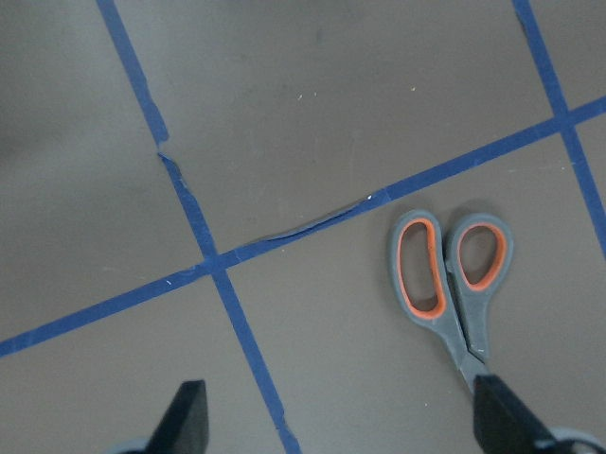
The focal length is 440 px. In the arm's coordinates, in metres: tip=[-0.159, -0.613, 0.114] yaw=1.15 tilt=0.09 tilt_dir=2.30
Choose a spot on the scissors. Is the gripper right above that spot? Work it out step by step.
Scissors: pixel (457, 317)
Where the gripper would land: (318, 313)
Error right in the picture ≈ 0.087 m
Error up in the picture ≈ -0.004 m
Picture right, in the arm's axes = (cos(yaw), sin(yaw)) = (cos(1.15), sin(1.15)) = (0.408, 0.913)
Picture up, in the arm's axes = (-sin(yaw), cos(yaw)) = (-0.913, 0.408)
Move = error right × picture right + error up × picture up = 0.087 × (0.408, 0.913) + (-0.004) × (-0.913, 0.408) = (0.039, 0.078) m
Goal = tip + move = (-0.159, -0.613) + (0.039, 0.078) = (-0.120, -0.535) m
Distance to move = √(0.039² + 0.078²) = 0.087 m
Lined up (within 0.02 m)? 0.087 ≥ 0.02, so no
